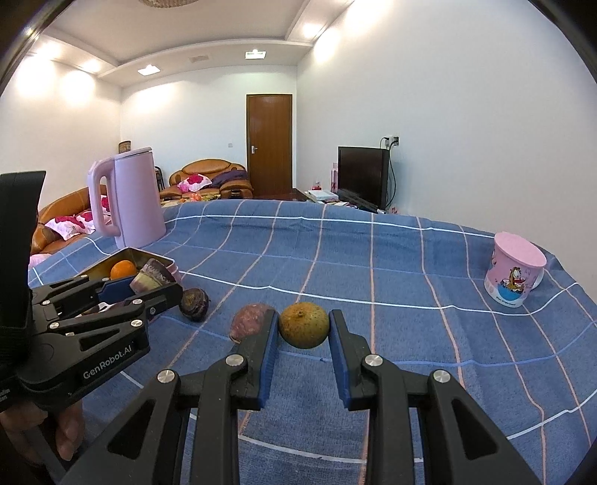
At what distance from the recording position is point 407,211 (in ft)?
4.847

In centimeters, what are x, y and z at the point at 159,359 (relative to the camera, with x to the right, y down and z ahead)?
(-13.8, 10.1, 17.6)

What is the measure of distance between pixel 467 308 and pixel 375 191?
149.4 cm

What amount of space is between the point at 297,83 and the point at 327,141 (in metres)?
2.061

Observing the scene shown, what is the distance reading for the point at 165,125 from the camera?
126.03 inches

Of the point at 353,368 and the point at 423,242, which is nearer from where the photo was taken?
the point at 353,368

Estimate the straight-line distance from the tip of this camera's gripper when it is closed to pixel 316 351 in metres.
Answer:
0.090

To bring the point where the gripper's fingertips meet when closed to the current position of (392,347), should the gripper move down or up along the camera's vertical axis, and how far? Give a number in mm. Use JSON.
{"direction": "down", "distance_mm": 51}

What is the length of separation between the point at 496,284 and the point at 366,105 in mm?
2025

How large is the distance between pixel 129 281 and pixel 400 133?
174.8cm

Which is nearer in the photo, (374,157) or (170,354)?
(170,354)

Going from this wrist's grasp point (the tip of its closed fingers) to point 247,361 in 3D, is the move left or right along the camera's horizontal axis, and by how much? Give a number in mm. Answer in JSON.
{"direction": "left", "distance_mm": 21}

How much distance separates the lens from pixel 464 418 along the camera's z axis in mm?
43

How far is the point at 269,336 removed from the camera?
0.094 meters

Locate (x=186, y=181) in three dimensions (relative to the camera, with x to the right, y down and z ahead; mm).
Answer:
(-1782, -1173, 3099)

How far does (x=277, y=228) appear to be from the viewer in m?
0.414

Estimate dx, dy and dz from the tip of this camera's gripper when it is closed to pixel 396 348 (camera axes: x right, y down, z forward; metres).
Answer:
(0.092, 0.053, 0.067)

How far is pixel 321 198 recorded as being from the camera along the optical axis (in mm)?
2122

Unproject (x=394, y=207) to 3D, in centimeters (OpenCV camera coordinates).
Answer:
(65.2, -34.3, 148.3)

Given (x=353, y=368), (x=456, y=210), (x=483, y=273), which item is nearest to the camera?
(x=353, y=368)

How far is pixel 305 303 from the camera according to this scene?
116mm

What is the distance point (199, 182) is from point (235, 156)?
1.095 meters

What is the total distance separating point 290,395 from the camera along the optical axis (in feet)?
0.519

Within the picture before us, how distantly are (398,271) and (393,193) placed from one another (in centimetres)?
146.3

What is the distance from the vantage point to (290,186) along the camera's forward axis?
4.440 metres

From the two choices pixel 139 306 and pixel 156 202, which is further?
pixel 156 202

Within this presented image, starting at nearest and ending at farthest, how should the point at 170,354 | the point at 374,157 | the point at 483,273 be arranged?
the point at 170,354 < the point at 483,273 < the point at 374,157
